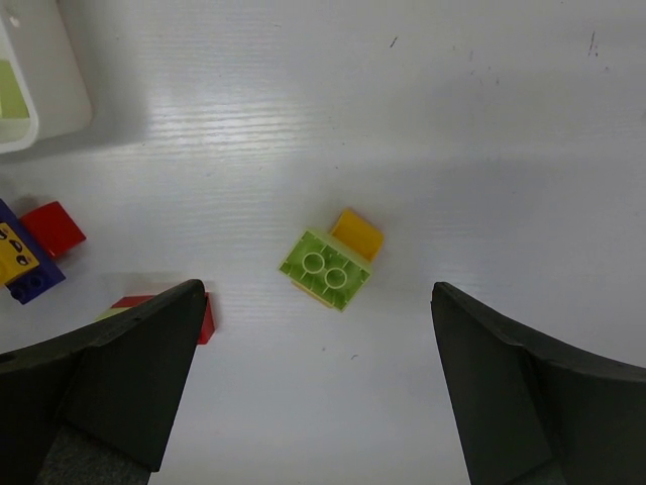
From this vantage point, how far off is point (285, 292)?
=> approx. 27.9 centimetres
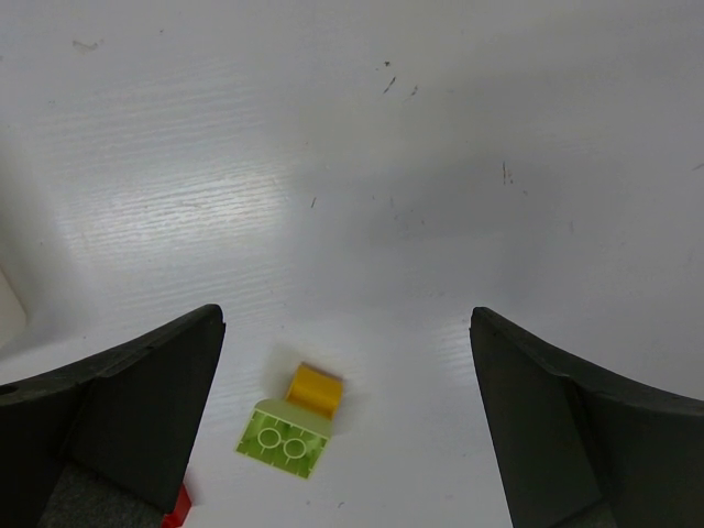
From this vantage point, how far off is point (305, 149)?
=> approx. 25.1 centimetres
